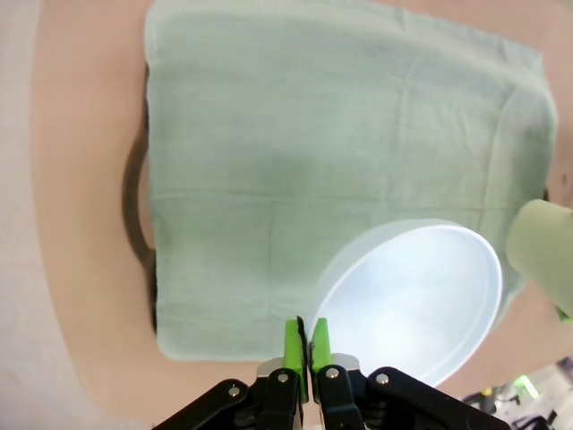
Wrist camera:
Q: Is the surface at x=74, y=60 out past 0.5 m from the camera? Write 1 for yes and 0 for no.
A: 0
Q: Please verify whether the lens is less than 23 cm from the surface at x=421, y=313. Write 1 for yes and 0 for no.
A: 1
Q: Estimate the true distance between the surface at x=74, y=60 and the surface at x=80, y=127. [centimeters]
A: 5.5 cm
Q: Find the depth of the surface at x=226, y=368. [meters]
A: 0.323 m
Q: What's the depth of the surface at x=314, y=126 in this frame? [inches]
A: 10.1 in
